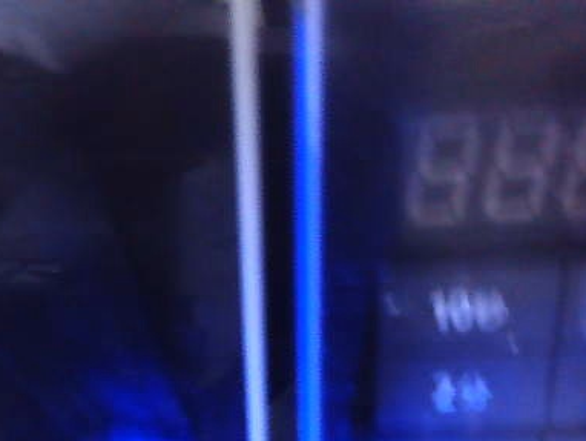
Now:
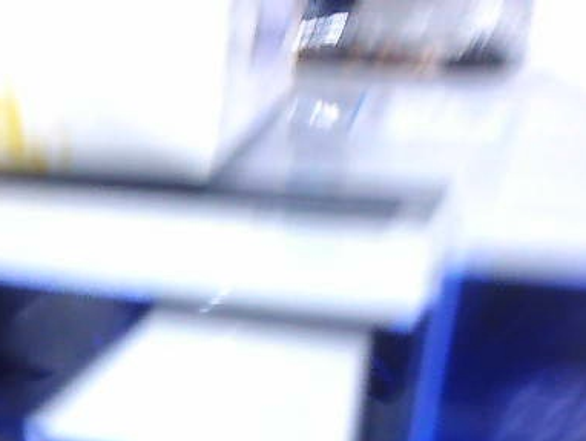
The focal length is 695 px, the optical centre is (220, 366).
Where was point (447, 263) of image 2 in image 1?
out of view
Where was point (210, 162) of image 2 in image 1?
out of view
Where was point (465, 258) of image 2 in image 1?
out of view
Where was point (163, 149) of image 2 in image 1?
out of view
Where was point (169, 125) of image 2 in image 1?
out of view
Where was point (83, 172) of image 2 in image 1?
out of view
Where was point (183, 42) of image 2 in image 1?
out of view
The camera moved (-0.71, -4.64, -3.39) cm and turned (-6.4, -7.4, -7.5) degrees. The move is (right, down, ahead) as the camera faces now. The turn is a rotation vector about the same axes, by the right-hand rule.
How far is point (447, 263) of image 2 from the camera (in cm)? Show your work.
Same point in image 1: out of view, so can't triangulate
Estimated depth: about 12.0 cm
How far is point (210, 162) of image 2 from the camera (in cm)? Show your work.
Same point in image 1: out of view, so can't triangulate
Estimated depth: about 13.9 cm
